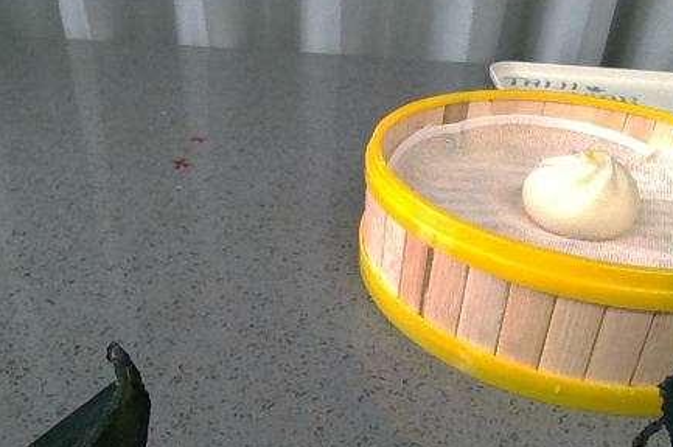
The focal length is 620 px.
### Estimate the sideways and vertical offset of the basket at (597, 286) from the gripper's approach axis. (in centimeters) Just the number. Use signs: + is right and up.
8.0, -4.6

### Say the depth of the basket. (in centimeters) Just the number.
21.8

